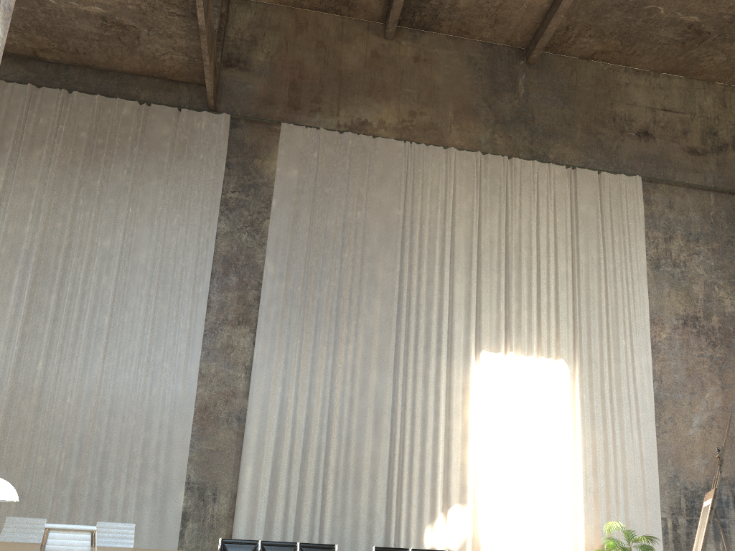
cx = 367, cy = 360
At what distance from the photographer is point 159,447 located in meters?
10.5

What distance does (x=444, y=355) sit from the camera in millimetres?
11833

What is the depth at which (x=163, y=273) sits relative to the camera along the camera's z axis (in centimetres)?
1129

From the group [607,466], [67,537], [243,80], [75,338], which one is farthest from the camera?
[243,80]

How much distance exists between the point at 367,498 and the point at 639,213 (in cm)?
826

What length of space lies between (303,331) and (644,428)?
266 inches

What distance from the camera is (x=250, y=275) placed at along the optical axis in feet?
38.4

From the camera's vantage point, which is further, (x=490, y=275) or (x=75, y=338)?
(x=490, y=275)

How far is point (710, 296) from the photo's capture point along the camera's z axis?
13257mm

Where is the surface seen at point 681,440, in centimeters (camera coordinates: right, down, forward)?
(615, 157, 1236)

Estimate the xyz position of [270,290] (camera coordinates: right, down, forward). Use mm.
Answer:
(-1775, -1275, 11513)

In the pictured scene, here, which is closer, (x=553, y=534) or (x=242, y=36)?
(x=553, y=534)

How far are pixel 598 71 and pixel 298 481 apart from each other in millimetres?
11207

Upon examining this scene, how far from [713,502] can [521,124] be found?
36.6 ft

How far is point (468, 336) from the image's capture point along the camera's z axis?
1193 centimetres

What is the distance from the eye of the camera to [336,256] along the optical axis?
11926 millimetres

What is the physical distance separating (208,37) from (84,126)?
297 cm

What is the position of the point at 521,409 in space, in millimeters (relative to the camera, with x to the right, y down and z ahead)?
(2872, 906, 11769)

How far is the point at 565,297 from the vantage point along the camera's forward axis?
12.5 m

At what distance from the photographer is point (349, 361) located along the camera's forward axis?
11448mm

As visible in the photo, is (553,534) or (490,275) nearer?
(553,534)

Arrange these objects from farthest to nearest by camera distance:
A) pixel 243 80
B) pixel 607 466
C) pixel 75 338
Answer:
pixel 243 80 → pixel 607 466 → pixel 75 338

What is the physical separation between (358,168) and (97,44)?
5.23m
